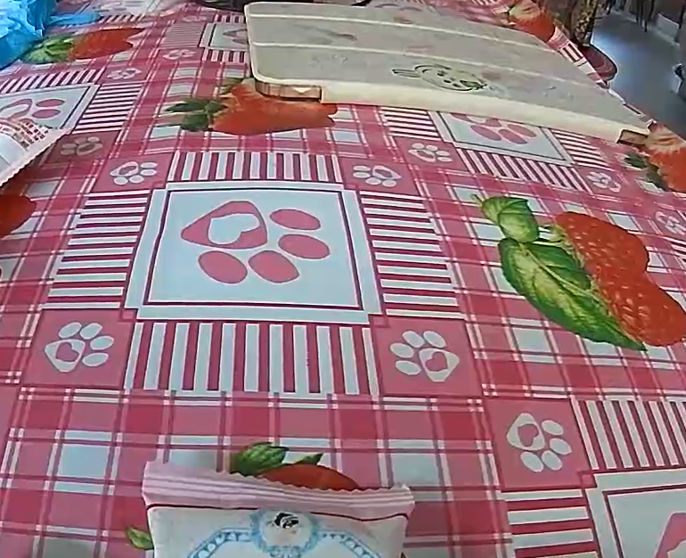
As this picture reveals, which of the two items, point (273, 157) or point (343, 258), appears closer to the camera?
point (343, 258)

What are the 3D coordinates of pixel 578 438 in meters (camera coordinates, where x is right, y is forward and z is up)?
(0.068, 0.141, -0.041)

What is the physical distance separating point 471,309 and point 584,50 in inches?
59.14

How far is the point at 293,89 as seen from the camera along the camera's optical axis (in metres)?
0.270

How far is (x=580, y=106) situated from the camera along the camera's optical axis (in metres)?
0.311

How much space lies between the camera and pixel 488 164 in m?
0.250

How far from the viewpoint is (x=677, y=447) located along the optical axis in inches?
5.64

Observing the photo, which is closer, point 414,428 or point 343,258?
point 414,428

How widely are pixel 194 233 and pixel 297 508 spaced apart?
109 mm

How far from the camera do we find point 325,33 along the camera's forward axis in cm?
33.9

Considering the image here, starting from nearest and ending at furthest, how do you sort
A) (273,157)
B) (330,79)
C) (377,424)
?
(377,424)
(273,157)
(330,79)

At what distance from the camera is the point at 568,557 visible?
0.114m

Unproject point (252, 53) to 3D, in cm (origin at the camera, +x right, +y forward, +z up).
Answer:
(-4.6, 29.6, 13.2)

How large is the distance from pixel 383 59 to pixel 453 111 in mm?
55

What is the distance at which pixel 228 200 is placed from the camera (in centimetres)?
19.7

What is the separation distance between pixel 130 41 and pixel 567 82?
0.971 feet

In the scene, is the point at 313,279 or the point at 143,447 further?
the point at 313,279

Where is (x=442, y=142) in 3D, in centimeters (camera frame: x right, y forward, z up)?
(4.9, 25.9, 6.7)

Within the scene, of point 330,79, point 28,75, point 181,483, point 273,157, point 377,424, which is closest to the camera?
point 181,483

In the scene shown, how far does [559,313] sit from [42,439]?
0.532 feet

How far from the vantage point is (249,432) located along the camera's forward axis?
127 millimetres

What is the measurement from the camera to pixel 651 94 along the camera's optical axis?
2.485 meters

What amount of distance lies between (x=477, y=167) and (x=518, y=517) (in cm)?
16.6
